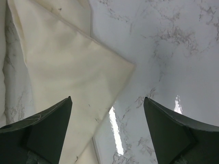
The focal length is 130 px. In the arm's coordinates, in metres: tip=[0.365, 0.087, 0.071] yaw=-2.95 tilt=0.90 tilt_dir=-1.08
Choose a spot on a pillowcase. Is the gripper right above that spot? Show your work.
Pillowcase: at (69, 68)
Spot straight below the gripper: (121, 94)
Gap right in the picture ≈ -0.080 m
Gap up in the picture ≈ 0.043 m
Picture right, in the arm's axes = (cos(yaw), sin(yaw)) = (cos(-2.95), sin(-2.95)) = (-0.982, -0.190)
Picture up, in the arm's axes = (-sin(yaw), cos(yaw)) = (0.190, -0.982)
Move = gap right * picture right + gap up * picture up = -0.080 * (-0.982, -0.190) + 0.043 * (0.190, -0.982) = (0.087, -0.027) m
Goal = tip + move = (0.365, 0.087) + (0.087, -0.027) = (0.452, 0.060) m
Distance to move = sqrt(0.087^2 + (-0.027)^2) = 0.091 m
Lined up (within 0.02 m)? 0.091 >= 0.02, so no
